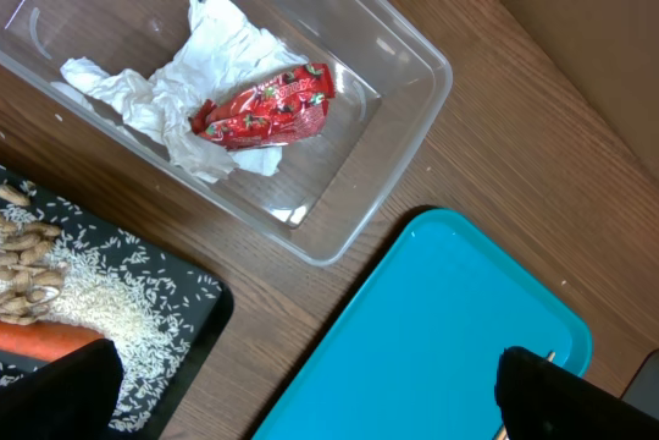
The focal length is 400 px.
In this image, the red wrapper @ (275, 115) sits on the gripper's left.
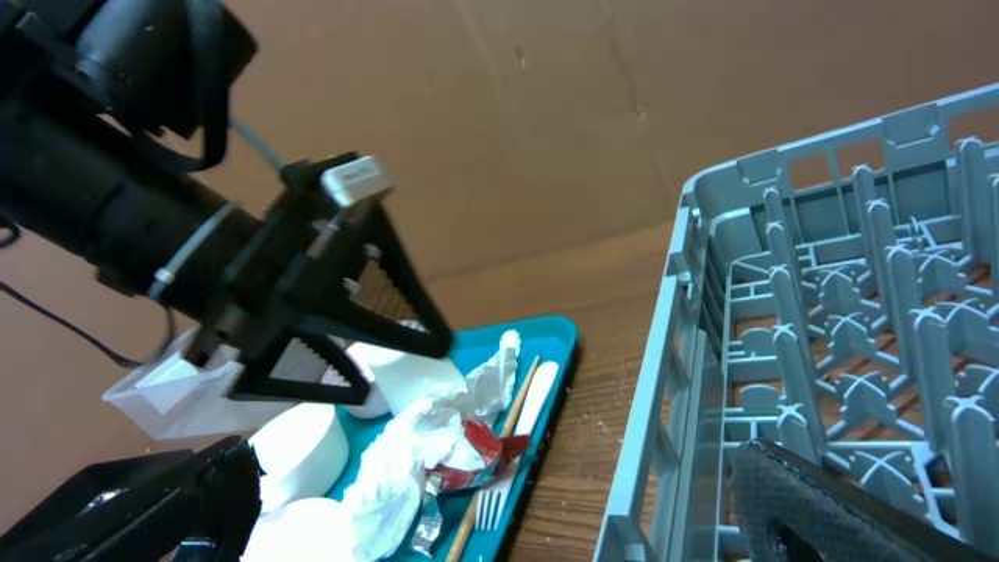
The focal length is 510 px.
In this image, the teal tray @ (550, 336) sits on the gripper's right.
